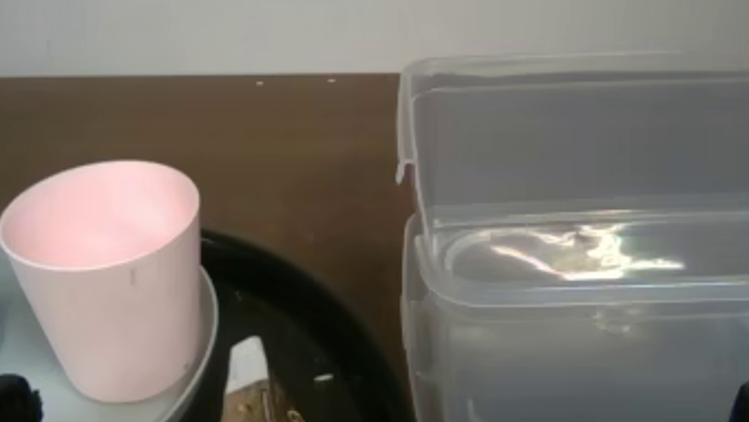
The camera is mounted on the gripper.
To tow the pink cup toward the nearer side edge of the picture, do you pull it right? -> no
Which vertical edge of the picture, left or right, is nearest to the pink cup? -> left
